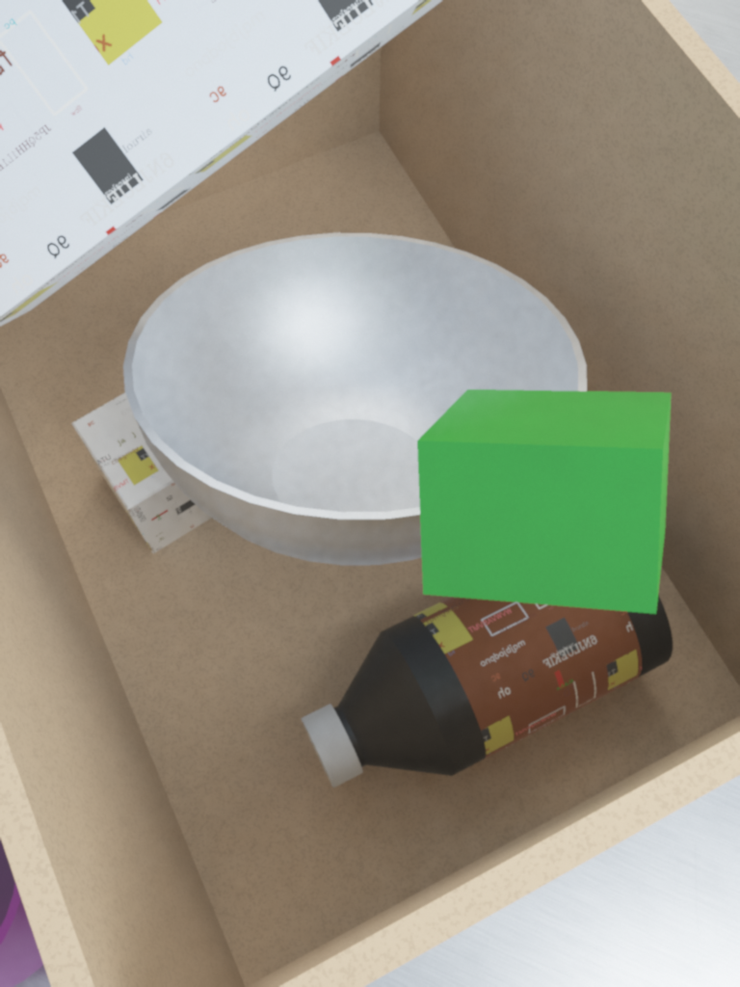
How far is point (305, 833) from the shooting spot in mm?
412

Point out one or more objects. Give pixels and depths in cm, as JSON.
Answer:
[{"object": "block", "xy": [546, 497], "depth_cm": 23.8}]

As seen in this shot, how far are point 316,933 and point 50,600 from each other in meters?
0.174

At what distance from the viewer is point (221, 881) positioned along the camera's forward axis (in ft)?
1.327

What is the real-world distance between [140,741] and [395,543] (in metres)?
0.168

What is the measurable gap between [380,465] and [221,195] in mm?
222

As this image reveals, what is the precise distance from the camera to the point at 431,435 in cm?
24.7

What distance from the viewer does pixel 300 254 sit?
41.3 centimetres

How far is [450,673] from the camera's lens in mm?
374

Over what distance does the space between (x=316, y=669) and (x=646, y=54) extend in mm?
276

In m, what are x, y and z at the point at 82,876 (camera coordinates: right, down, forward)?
(-0.065, 0.087, 0.224)

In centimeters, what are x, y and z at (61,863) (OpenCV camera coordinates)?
(-6.6, 7.9, 21.2)

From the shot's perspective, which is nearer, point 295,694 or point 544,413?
point 544,413

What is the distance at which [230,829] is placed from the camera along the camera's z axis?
0.412m

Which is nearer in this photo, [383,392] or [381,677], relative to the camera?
[381,677]

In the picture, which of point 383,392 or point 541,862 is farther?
point 383,392

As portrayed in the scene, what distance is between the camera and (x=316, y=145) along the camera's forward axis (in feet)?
1.788

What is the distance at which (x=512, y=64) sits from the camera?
1.278ft
